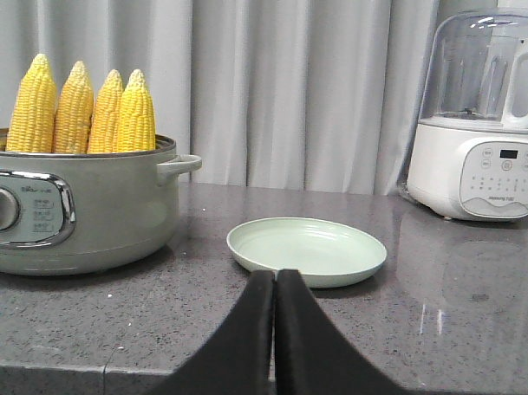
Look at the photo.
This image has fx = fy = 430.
what's the forward distance to the pot at (80, 214) from the fingertips along the tool axis
A: 14.6 cm
B: 7.4 cm
C: 56.4 cm
D: 28.7 cm
D: 28.7 cm
Determine whether the white plate at (334, 255) is positioned to the right of the gripper in the frame.
A: No
B: Yes
B: Yes
How far is the white plate at (334, 255) beyond where the jaws currently end, along the gripper axis?
A: 39.3 cm
B: 166.6 cm
C: 80.9 cm
A: 39.3 cm
The pot at (80, 214): left or right of the hand?
A: left
B: right
A: left
